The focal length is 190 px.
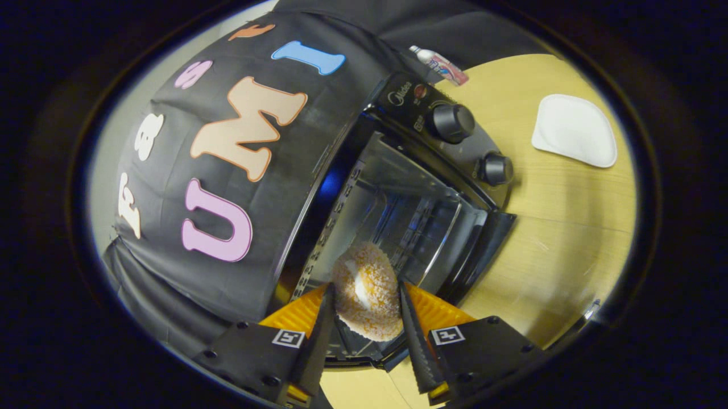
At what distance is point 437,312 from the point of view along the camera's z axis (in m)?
0.09

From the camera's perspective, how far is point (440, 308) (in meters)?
0.09

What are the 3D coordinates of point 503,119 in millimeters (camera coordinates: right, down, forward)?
(217, -171, 203)

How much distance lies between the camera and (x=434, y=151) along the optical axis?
11.3 cm

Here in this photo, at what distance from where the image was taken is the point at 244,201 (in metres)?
0.49

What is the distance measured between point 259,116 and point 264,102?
2.45 inches

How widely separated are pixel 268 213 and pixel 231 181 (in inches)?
6.82

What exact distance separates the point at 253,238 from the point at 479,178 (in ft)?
2.04

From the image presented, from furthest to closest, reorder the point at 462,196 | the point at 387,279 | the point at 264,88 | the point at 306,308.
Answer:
1. the point at 264,88
2. the point at 462,196
3. the point at 387,279
4. the point at 306,308

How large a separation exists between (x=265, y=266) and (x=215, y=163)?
0.43m

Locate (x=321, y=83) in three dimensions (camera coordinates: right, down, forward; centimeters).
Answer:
(-16.2, -51.0, 47.8)

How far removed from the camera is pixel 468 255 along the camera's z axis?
0.17 metres

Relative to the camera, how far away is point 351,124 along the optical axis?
0.10 m

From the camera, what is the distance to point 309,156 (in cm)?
53.1

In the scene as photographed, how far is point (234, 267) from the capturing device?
0.51 metres

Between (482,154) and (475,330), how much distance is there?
0.15m

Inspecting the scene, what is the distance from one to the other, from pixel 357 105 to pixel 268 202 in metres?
0.47

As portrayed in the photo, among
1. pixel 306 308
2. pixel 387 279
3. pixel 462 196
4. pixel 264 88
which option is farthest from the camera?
pixel 264 88

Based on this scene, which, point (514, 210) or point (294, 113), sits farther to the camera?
point (294, 113)

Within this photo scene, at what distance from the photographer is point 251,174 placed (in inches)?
18.66

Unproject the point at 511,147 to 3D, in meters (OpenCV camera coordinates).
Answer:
(0.195, -0.101, 0.184)

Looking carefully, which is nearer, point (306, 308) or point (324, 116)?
point (306, 308)

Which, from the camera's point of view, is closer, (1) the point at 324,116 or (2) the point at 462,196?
(2) the point at 462,196
